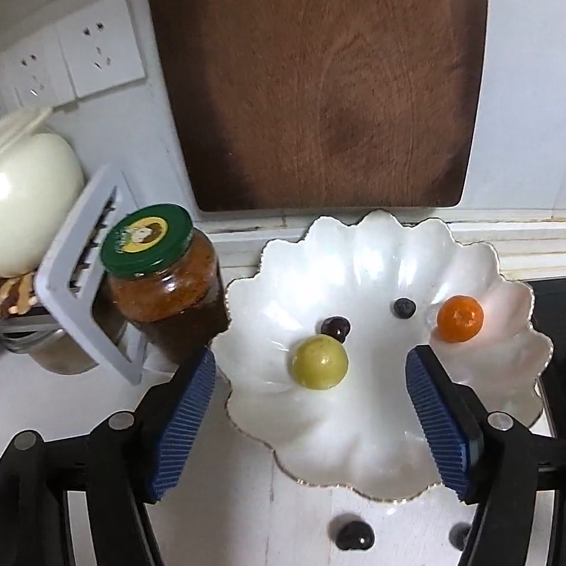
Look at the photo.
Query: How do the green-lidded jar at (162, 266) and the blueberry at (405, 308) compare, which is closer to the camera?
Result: green-lidded jar
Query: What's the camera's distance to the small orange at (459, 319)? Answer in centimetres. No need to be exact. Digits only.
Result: 30
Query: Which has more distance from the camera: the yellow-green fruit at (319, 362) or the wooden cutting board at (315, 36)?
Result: yellow-green fruit
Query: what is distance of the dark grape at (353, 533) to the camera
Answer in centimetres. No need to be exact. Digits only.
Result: 20
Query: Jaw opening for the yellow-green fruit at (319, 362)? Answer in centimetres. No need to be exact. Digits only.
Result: 5
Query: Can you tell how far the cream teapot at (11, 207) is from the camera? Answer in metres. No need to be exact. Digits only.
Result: 0.22
